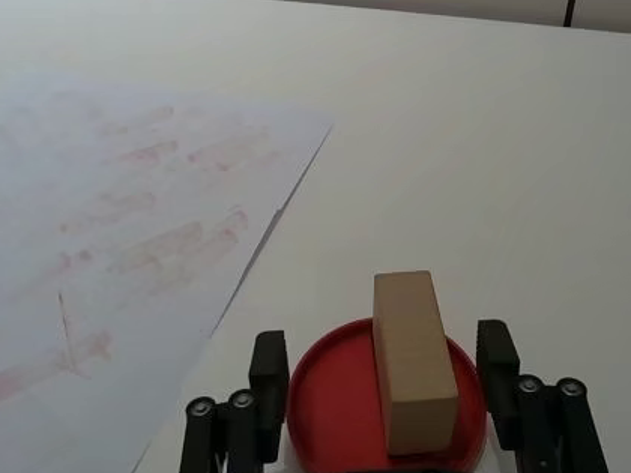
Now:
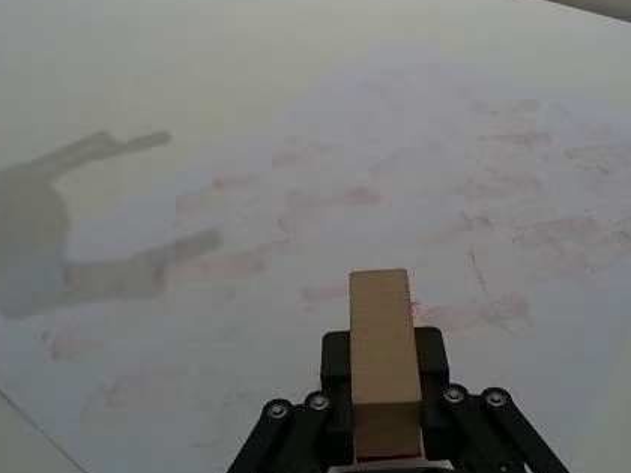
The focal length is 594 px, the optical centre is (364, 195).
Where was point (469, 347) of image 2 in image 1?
[34, 404]
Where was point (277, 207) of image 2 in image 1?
out of view
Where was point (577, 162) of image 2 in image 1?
[198, 165]
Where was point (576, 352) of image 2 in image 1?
[149, 375]
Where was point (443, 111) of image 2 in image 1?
[69, 142]
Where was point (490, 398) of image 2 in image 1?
on the gripper
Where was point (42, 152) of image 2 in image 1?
out of view
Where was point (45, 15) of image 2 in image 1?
out of view
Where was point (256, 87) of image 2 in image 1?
out of view
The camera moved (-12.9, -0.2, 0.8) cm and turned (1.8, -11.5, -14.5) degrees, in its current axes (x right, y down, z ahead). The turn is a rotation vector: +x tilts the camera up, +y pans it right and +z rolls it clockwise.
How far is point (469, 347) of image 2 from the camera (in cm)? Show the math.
Match in image 1: (34, 404)
Lens distortion: small
With the camera's turn undone = (34, 404) rotated by (-1.8, 11.5, 14.5) degrees = (134, 337)
Disparity in x = 134 - 469 = -335 px
Pixels from centre = 134 - 364 = -230 px
Depth = (focal length · move right - pixels from centre · move ahead) / disparity = (594 · (-12.9) - (-230) · 0.8) / (-335) = (-7662.6 - (-184)) / (-335) = -7478.6 / (-335) = 22.3 cm
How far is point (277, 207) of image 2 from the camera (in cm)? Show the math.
Match in image 1: out of view, so can't triangulate
Depth by eye ≈ 27.3 cm
